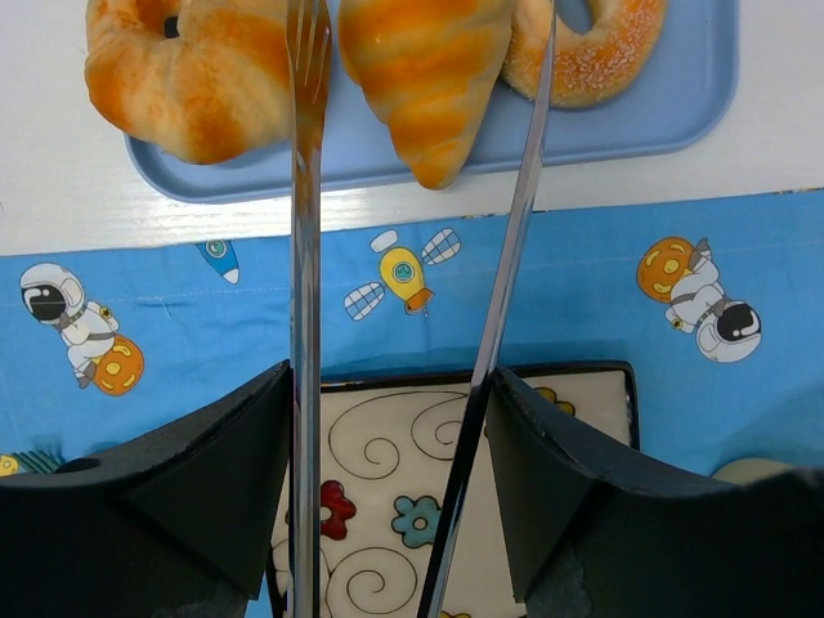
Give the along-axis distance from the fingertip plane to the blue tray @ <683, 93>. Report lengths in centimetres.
~16.9 centimetres.

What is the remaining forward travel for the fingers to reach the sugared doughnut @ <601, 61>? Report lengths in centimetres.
~14.8 centimetres.

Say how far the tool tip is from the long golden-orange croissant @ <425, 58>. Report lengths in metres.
~0.130 metres.

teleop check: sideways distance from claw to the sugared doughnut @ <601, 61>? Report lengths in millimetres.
Right: 90 millimetres.

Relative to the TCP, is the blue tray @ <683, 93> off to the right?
Yes.

